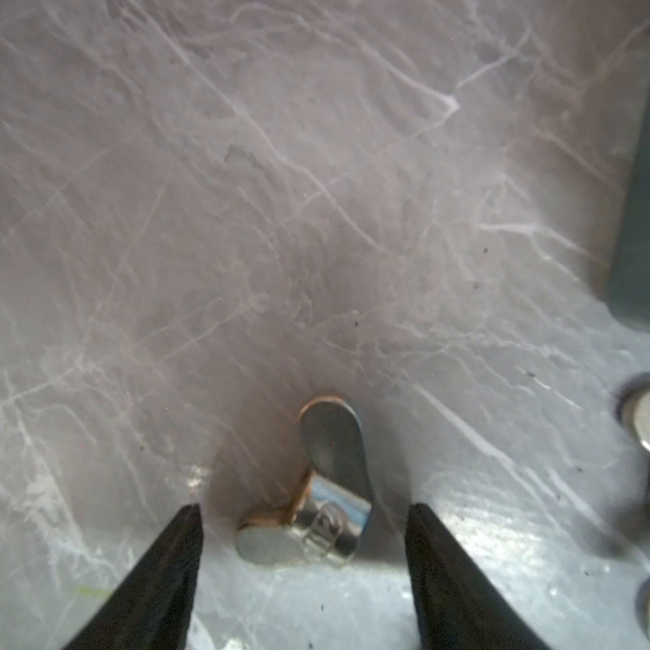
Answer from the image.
How should the jaws travel relative to themselves to get to the silver wing nut at [321, 507]? I need it in millimeters. Tell me briefly.
=> 5 mm to the right, 6 mm up and 2 mm forward, gripper frame.
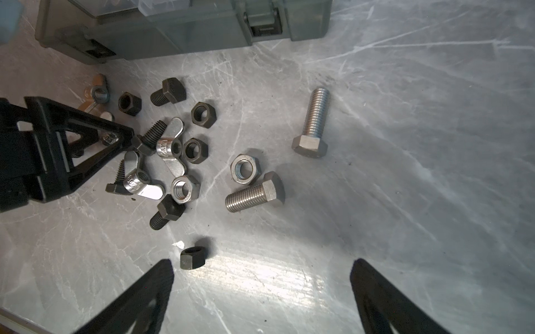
How should the jaws travel relative to themselves to get to the long silver screw at [314, 118]? I need it in millimeters. Tell me briefly.
=> 43 mm to the right, 50 mm up and 82 mm forward, gripper frame.
